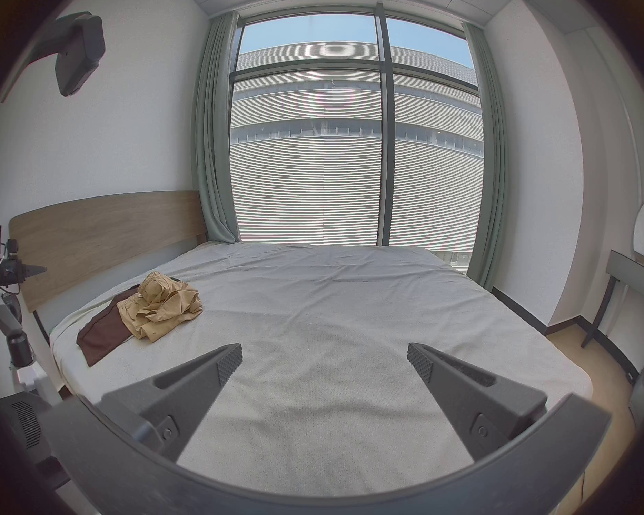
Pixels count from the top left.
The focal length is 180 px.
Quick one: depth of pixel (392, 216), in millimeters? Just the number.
1414
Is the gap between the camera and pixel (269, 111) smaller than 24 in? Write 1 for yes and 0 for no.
0
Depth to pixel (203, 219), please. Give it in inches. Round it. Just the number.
57
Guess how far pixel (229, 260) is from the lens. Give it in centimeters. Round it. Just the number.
105
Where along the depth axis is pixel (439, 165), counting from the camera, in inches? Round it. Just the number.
49
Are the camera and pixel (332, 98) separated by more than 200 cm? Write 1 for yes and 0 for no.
0
